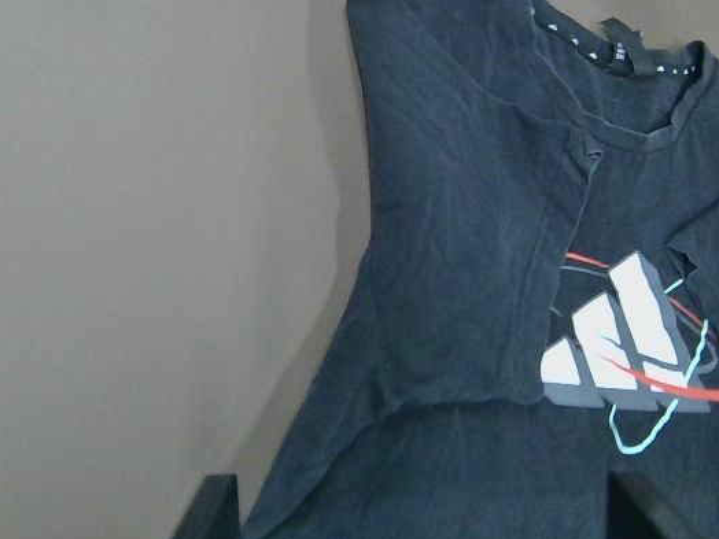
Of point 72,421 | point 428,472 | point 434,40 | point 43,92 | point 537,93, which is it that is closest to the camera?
point 72,421

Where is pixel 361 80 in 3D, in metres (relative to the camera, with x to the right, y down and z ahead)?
(0.001, -0.117, 0.391)

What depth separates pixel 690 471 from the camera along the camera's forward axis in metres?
0.416

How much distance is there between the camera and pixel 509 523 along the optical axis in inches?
13.71

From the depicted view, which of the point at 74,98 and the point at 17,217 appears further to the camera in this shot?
the point at 74,98

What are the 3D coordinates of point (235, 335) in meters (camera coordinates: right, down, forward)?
(-0.060, 0.032, 0.314)

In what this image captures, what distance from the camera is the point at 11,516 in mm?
254

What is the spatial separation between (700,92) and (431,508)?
0.407m

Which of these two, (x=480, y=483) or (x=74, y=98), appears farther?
(x=480, y=483)

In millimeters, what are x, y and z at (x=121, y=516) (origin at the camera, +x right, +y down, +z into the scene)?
(-99, 103, 271)

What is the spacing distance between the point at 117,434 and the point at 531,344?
0.227 m

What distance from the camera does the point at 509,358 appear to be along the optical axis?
36.1 cm

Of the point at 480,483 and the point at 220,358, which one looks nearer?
the point at 220,358

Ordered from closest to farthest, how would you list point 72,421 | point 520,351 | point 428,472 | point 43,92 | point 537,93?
point 72,421, point 43,92, point 428,472, point 520,351, point 537,93

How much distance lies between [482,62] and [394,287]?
188 millimetres

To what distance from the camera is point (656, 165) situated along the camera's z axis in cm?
48.9

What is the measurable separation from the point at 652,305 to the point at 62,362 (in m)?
0.365

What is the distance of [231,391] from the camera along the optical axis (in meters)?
0.305

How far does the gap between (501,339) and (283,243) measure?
135 millimetres

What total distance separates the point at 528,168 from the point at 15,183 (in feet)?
1.008

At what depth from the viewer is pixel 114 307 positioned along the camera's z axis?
0.292 metres

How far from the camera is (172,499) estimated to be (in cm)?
28.1

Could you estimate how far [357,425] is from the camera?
319 millimetres
